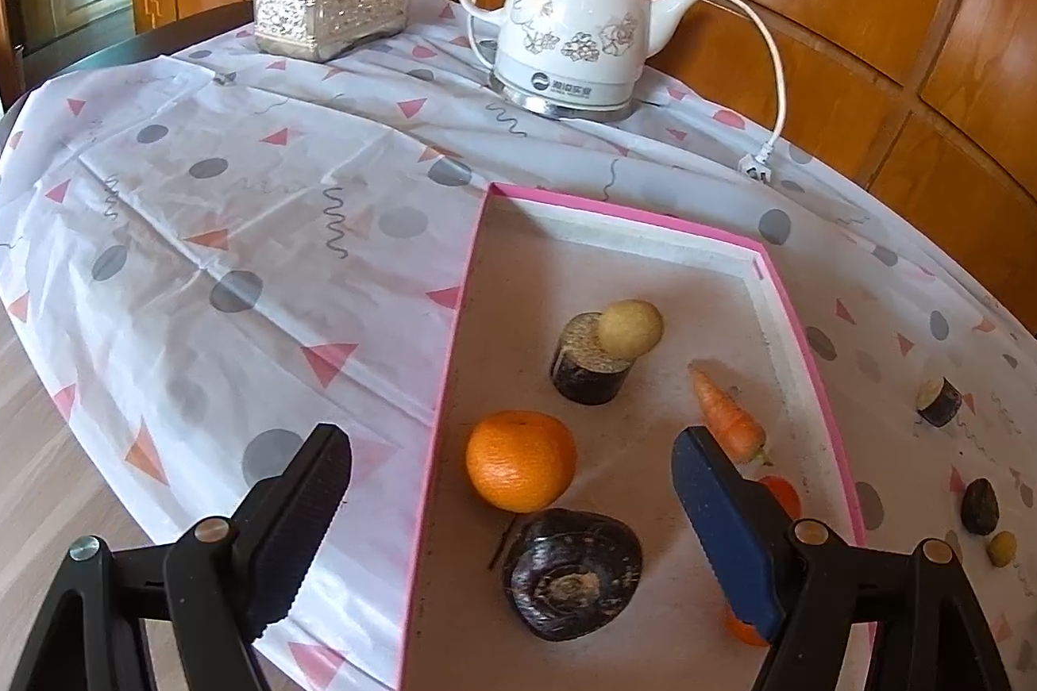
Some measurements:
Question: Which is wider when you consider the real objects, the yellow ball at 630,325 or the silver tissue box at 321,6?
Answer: The silver tissue box.

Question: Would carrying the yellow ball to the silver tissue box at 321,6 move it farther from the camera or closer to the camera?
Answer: Farther.

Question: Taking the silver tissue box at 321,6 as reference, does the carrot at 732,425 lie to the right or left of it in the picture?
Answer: Right.

